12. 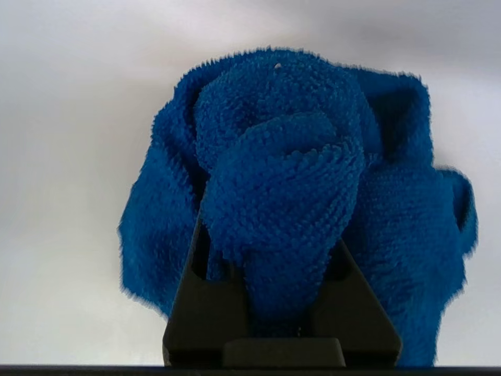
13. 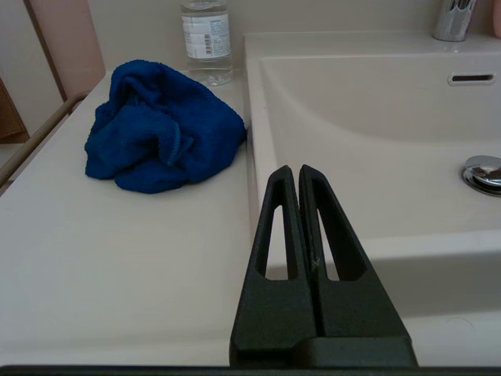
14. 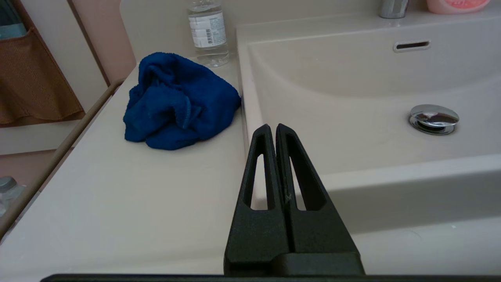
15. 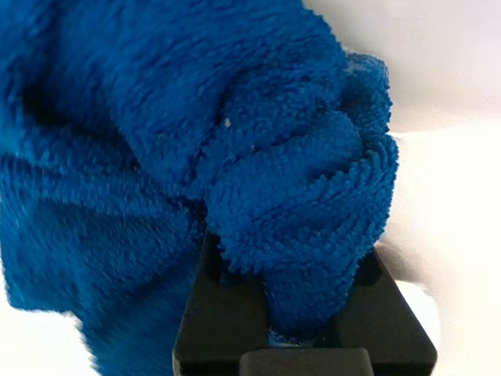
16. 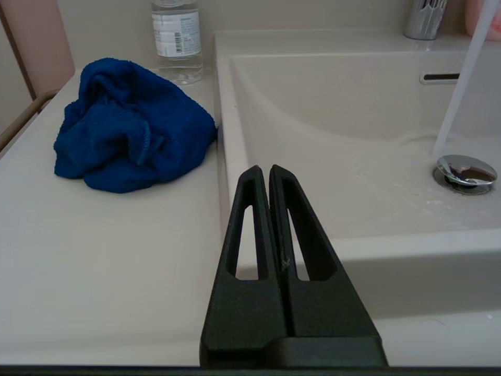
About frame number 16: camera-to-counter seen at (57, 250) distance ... 24.5 cm
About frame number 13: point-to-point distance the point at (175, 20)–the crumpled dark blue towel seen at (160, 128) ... 32.6 cm
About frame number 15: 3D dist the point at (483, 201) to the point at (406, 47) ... 7.4 cm
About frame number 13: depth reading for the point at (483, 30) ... 51.7 cm
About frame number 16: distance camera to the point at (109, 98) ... 29.2 cm
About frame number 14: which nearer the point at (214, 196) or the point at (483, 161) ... The point at (483, 161)
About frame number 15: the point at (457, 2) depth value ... 14.4 cm
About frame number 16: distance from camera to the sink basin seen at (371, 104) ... 48.3 cm
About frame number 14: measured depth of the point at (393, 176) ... 16.5 cm
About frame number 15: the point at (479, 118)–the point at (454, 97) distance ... 1.4 cm
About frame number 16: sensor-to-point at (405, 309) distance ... 20.3 cm
